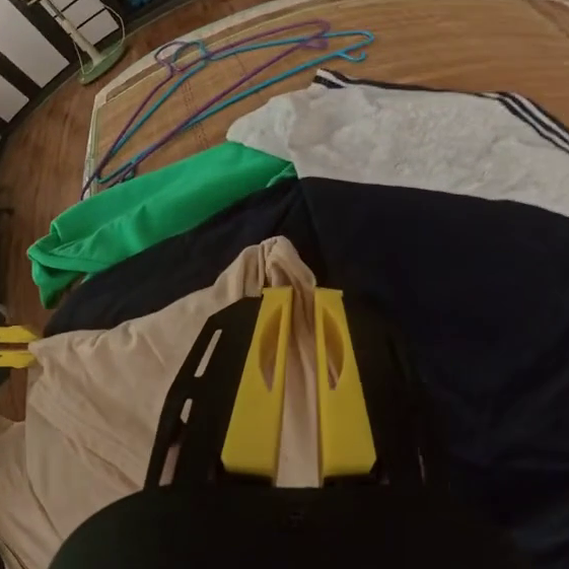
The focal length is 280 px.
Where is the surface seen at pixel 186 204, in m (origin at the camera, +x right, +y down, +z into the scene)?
(-0.088, -0.072, 0.241)

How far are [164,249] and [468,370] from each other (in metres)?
0.242

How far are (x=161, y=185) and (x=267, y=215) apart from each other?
137 mm

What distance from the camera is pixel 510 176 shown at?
0.185m

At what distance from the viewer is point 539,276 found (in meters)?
0.164

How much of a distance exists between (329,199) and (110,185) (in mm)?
328

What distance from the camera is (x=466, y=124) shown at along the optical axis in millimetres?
201

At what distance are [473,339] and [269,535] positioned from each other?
7.29 inches

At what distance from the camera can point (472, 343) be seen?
0.168 metres

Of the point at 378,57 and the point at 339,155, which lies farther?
the point at 378,57

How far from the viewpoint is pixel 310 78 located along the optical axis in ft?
1.082

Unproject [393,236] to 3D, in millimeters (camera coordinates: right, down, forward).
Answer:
(74, -33, 184)

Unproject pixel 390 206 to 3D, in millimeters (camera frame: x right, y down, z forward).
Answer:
(75, -55, 188)

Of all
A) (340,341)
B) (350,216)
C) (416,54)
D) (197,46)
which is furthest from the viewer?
(197,46)

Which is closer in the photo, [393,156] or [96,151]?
[393,156]

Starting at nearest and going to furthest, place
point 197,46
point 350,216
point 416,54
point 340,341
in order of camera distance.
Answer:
point 340,341 → point 350,216 → point 416,54 → point 197,46

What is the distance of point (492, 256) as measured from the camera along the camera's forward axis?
17.5 centimetres

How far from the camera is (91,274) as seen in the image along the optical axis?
219 millimetres

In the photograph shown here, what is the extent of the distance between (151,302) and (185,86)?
386 mm

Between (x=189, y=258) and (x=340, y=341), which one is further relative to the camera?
(x=189, y=258)

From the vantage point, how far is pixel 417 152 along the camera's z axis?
20.1 cm

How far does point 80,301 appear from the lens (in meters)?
0.206

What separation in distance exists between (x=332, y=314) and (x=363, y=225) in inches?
4.21
